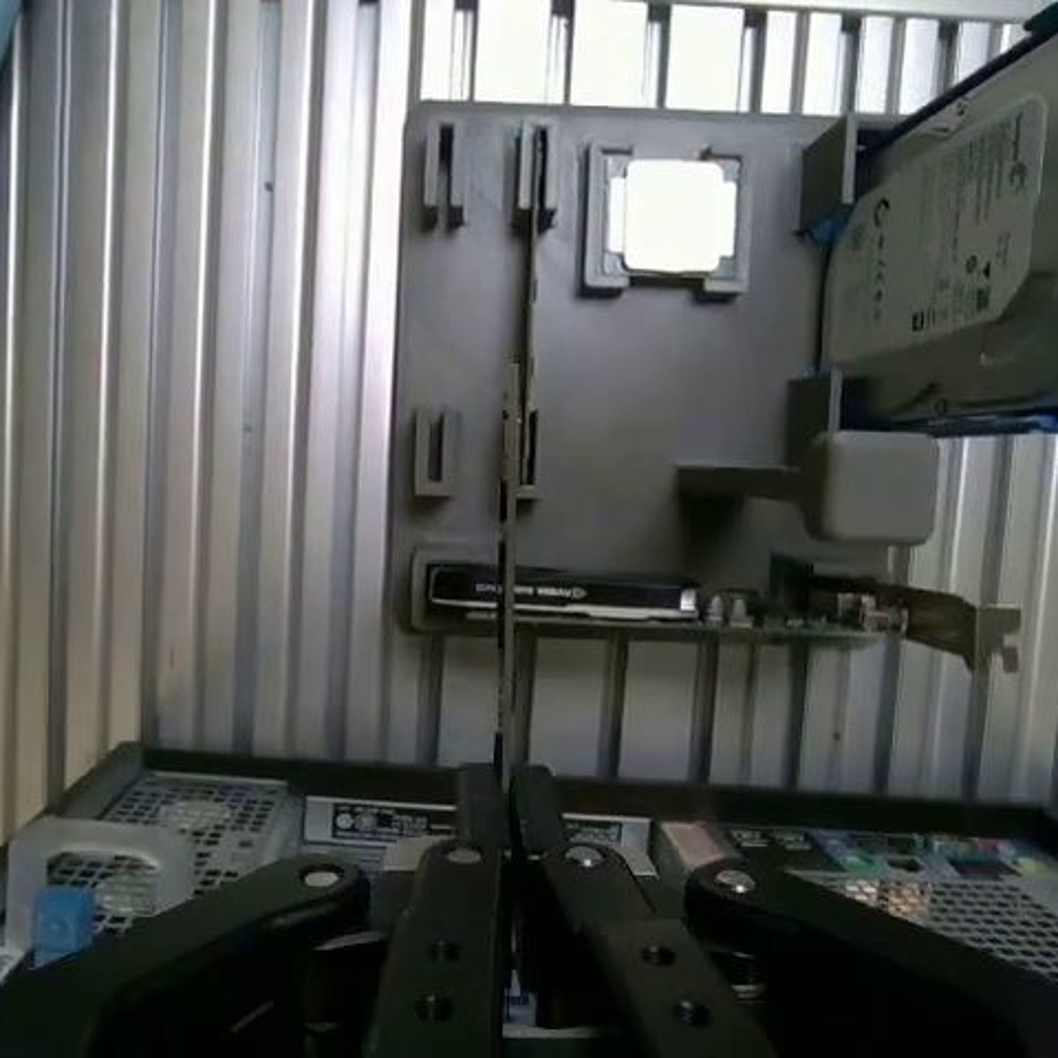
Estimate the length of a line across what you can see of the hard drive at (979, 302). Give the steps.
Real size ≈ 11.0 cm
Opposite edges: (979, 71), (979, 430)
Size in the image = 430 - 71 = 359 px
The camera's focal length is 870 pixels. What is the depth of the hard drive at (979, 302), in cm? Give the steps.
Distance = focal length × real size / size in the image = 870 × 11.0 / 359 = 26.7 cm
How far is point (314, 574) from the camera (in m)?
0.37
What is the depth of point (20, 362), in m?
0.36
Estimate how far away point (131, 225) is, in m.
0.36
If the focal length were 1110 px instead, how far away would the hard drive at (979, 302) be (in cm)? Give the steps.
Distance = focal length × real size / size in the image = 1110 × 11.0 / 359 = 34.0 cm
